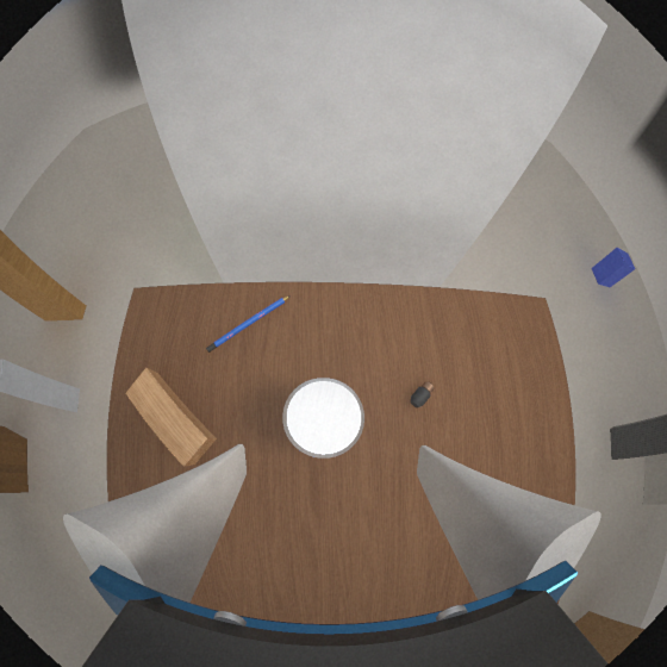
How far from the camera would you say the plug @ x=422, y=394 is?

13 inches.

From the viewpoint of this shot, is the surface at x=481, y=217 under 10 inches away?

No.

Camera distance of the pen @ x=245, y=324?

14 inches.

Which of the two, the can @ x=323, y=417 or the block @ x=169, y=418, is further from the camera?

The block.

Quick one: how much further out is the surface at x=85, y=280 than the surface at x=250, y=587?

38 inches.

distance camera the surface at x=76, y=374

39 inches.

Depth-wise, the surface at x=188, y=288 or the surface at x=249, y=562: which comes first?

The surface at x=249, y=562.

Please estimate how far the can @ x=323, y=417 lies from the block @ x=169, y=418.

8 inches.

